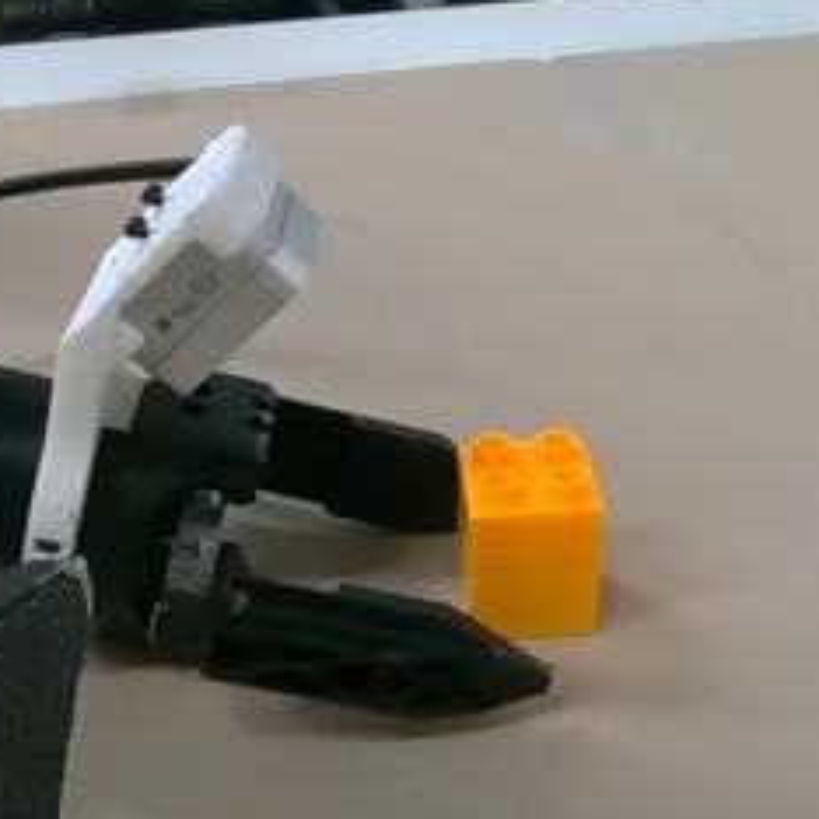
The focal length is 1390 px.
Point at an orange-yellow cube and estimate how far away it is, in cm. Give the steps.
Position in the image: (530, 526)
Opposite edges: (463, 533), (603, 533)
Span in pixels = 603 - 463 = 140 px
Actual span: about 3.1 cm
Depth = focal length * actual span / span in pixels = 1390 * 3.1 / 140 = 30.8 cm
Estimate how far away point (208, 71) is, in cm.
70.1
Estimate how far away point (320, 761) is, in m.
0.290
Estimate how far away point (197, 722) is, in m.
0.301
